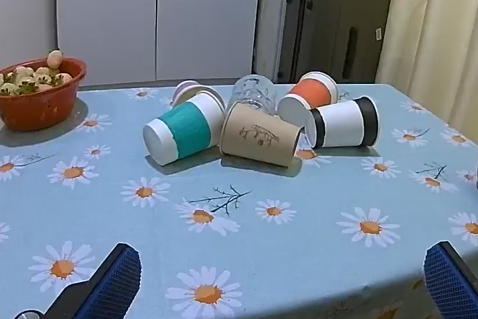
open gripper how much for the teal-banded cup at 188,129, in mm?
63 millimeters.
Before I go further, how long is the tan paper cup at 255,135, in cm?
8.9 centimeters.
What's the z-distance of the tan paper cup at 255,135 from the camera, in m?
0.422 meters.
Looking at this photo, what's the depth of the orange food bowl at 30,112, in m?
0.416 meters.
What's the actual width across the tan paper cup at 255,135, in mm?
57 millimeters.
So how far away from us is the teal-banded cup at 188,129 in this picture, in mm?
411 millimeters.
